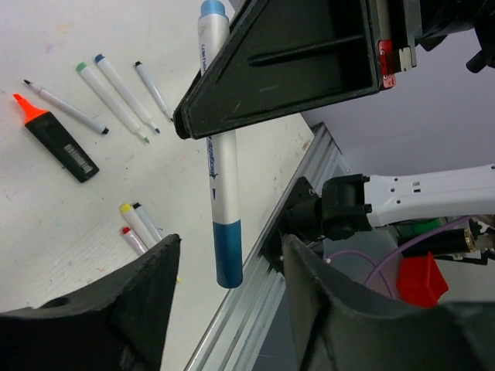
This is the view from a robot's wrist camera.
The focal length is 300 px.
| the pen barrel at (104, 65) lateral offset from jaws | left by 7 inches |
| the highlighter at (43, 125) separation from fingertips | 10 inches |
| jaw tips to the pen barrel at (104, 65) forward along the tool axis | 11 inches |
